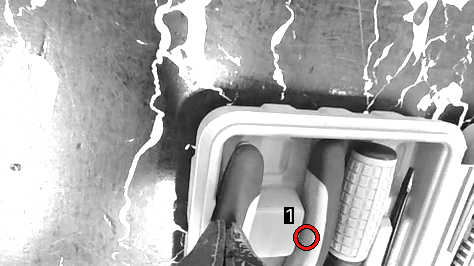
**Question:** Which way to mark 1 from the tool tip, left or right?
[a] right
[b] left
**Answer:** a

